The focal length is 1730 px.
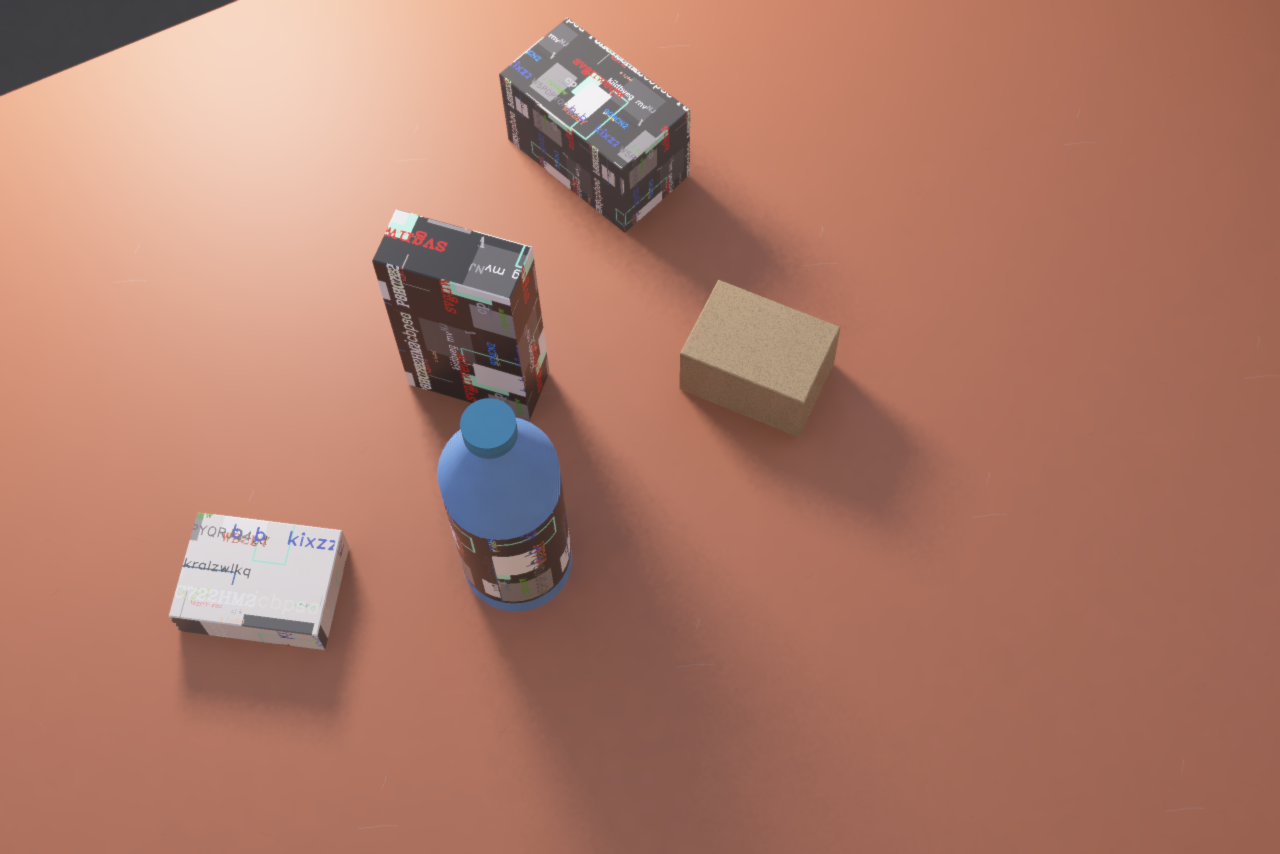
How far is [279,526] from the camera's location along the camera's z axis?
108.4 cm

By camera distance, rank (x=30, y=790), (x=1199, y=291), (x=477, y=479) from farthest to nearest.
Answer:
(x=1199, y=291)
(x=30, y=790)
(x=477, y=479)

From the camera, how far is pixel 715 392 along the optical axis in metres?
1.133

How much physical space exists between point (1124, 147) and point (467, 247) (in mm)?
504

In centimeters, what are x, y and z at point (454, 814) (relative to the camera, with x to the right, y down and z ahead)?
(-11.0, 23.1, 103.0)

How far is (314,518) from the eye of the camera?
43.97 inches

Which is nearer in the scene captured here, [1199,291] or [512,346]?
[512,346]

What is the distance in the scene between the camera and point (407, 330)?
3.560 ft

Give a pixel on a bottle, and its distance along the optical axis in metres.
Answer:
(506,507), 0.956 metres

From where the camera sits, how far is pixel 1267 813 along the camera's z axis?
102.1 cm

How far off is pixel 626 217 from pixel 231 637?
0.387 m

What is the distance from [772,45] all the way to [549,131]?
20.4cm

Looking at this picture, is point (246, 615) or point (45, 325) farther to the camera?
point (45, 325)

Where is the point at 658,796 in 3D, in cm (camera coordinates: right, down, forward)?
(1.1, 22.1, 103.2)

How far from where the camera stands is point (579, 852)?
101.9 centimetres

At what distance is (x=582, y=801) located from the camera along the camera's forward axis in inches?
40.63

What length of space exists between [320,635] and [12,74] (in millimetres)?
1477

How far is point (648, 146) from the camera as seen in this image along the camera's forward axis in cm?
114.8
